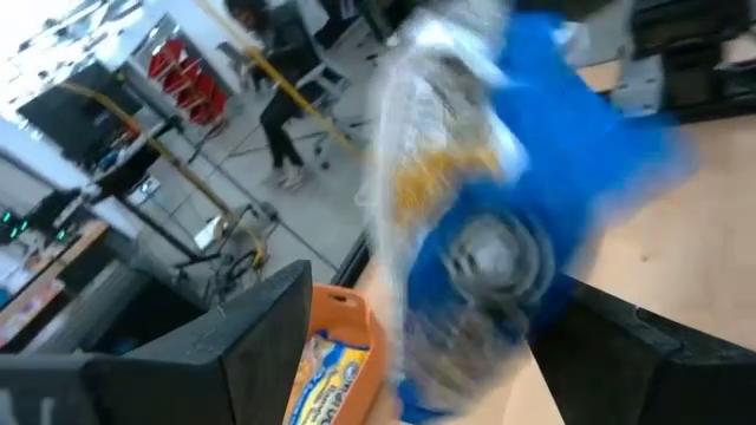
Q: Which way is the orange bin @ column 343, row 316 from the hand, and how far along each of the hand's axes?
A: left by 5.6cm / down by 21.2cm / forward by 28.9cm
